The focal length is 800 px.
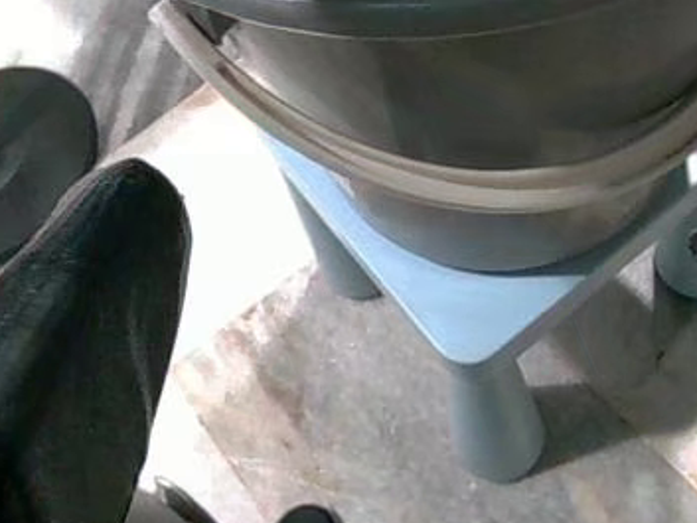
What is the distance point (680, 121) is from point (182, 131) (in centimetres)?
72.6

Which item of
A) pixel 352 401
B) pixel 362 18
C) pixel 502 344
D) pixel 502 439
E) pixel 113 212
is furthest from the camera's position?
pixel 352 401

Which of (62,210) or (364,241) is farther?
(364,241)

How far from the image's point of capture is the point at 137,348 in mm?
85

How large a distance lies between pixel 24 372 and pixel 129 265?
2.0cm

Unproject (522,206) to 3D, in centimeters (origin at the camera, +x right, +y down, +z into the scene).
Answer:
(7.2, -2.3, 32.5)

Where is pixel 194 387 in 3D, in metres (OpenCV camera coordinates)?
(-0.158, 0.129, 0.838)

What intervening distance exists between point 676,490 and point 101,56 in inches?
33.38

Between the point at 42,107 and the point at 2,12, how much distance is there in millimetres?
232

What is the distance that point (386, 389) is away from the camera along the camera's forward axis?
0.784m

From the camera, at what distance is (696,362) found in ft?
2.368

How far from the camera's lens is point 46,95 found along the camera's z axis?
39.77 inches

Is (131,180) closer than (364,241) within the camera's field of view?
Yes

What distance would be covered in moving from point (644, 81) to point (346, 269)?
0.499 meters

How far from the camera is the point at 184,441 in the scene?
0.820 m

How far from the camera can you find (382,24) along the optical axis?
0.226 meters

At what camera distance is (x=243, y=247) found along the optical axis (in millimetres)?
886

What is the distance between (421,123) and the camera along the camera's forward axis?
29.8cm

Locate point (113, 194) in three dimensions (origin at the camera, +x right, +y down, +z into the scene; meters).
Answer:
(-0.026, -0.007, 0.089)

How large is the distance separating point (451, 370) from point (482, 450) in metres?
0.163

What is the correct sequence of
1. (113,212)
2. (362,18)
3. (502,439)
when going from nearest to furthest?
(113,212) → (362,18) → (502,439)

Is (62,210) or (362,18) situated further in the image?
(362,18)

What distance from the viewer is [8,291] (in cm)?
7.3
